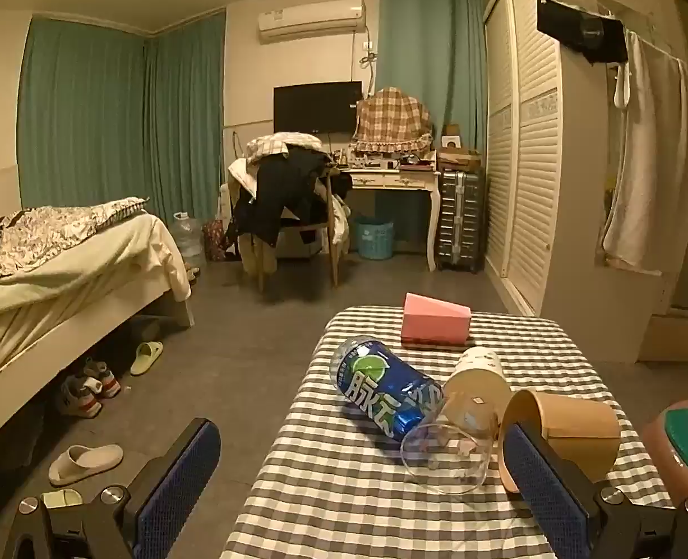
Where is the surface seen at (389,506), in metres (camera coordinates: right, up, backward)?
(0.034, -0.173, -0.222)

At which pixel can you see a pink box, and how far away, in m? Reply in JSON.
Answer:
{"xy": [433, 319], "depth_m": 0.447}

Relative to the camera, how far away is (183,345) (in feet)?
4.740

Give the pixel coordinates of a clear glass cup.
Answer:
(449,454)

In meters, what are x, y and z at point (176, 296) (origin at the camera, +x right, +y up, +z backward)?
(-0.789, -0.063, -1.490)

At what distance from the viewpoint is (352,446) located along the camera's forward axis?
28.9cm

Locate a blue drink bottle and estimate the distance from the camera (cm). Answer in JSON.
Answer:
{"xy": [382, 386], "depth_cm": 28.5}

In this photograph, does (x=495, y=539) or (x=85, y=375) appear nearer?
(x=495, y=539)

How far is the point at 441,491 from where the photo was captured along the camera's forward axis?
0.757 ft

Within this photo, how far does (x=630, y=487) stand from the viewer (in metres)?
0.184

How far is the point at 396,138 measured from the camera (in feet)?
7.679

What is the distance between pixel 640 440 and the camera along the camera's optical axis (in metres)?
0.234

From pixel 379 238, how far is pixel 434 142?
0.846 m

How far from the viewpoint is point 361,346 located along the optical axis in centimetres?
33.6

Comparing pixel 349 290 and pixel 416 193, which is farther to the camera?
pixel 416 193

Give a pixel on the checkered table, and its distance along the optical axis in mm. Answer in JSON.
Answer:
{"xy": [352, 557], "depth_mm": 179}

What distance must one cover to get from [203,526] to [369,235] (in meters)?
2.178

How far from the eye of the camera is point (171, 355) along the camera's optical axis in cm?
137.0

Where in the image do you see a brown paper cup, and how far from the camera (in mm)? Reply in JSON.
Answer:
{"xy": [564, 437], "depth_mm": 188}

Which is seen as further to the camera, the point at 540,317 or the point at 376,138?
the point at 376,138

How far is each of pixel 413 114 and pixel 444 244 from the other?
100.0cm

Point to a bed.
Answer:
(8, 298)

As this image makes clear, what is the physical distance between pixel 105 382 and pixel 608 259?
78.32 inches
